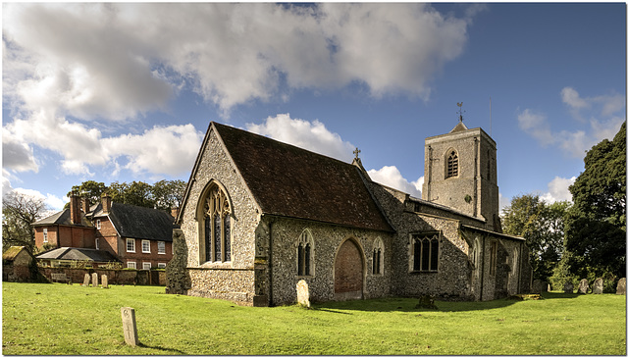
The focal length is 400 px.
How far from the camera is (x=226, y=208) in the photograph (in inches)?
826

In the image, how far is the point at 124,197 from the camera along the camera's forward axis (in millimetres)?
62125

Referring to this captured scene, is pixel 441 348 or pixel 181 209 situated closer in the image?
pixel 441 348

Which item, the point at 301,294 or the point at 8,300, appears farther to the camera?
the point at 301,294

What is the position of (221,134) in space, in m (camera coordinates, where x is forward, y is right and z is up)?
(21.45, -4.99, 2.35)

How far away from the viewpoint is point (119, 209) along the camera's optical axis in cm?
4491

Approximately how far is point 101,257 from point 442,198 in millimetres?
37822

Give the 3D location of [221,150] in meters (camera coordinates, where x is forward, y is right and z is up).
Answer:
(21.23, -4.94, 1.49)

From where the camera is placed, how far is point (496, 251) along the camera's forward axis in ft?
92.9

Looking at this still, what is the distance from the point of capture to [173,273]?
72.8ft

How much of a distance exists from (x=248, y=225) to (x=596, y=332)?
14.0 meters

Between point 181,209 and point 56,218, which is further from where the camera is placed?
point 56,218

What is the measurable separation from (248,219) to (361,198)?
31.9 feet

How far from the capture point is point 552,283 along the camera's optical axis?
150 ft

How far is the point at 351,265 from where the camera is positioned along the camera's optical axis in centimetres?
2311

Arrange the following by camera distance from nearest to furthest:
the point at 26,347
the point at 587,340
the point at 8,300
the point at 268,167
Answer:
the point at 26,347 → the point at 587,340 → the point at 8,300 → the point at 268,167

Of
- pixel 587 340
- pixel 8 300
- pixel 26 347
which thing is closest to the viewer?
pixel 26 347

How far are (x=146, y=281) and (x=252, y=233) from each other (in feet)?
58.6

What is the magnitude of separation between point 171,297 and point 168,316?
6.38 m

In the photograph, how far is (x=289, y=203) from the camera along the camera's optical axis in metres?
20.5

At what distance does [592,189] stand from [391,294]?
20527 millimetres

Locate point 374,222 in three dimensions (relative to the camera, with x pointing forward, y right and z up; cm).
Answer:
(2527, 383, -277)

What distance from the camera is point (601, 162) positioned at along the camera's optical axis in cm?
3300
